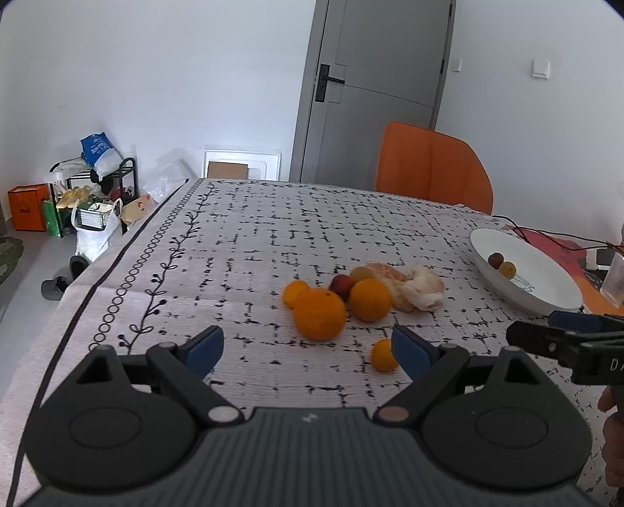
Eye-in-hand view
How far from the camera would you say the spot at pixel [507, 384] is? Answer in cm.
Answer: 6.2 centimetres.
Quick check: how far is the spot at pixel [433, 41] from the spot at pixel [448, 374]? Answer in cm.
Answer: 202.6 centimetres.
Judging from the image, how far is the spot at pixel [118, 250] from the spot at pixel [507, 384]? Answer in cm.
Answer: 35.1 centimetres.
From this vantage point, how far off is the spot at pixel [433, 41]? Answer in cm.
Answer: 132.1 centimetres.
